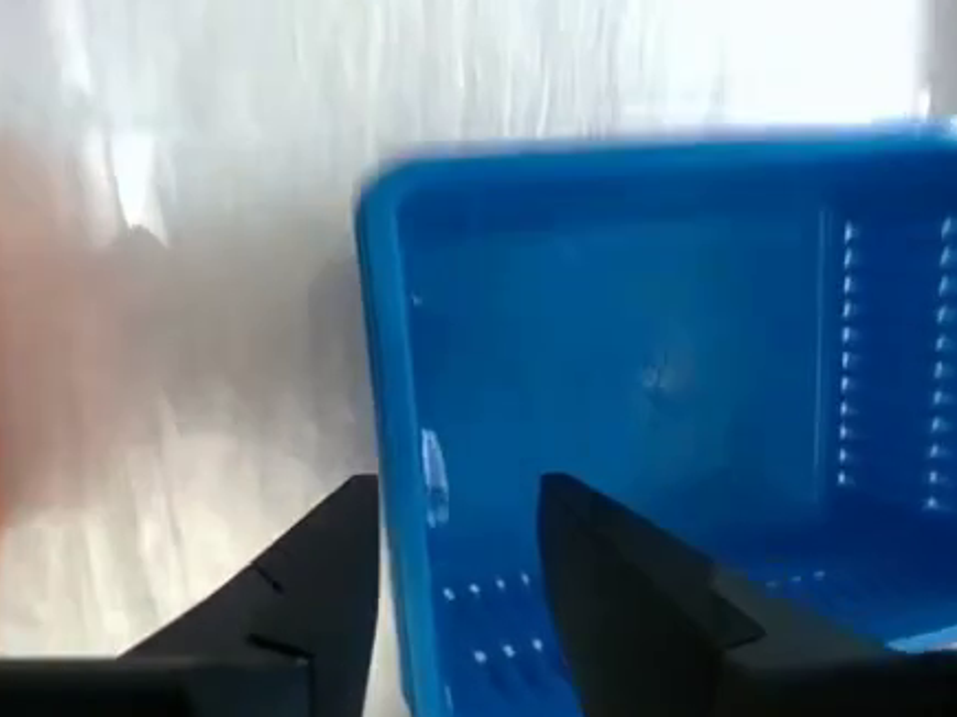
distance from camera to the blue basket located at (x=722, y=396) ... 8.4 inches.
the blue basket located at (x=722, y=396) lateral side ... Right.
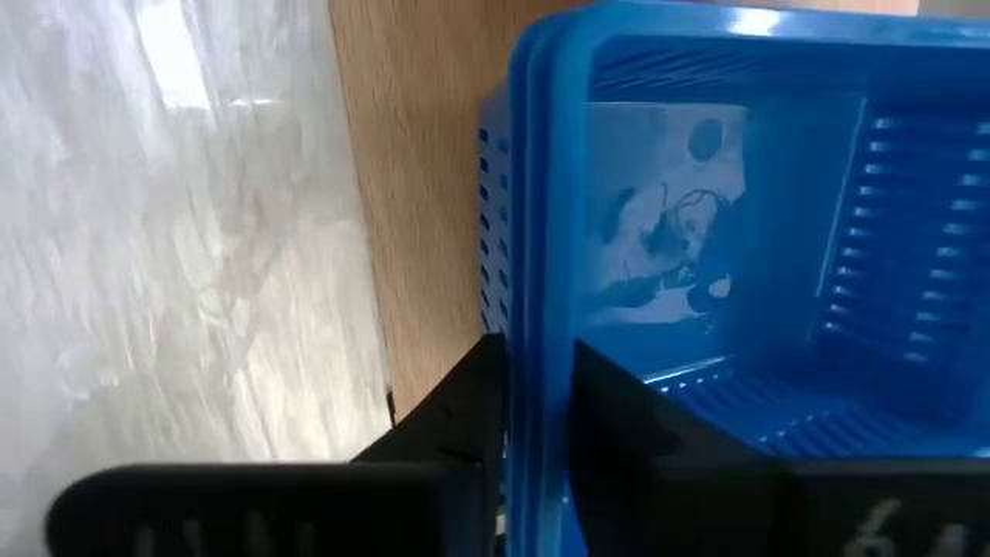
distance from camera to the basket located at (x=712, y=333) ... 8.9 inches.
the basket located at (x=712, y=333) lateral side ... Right.
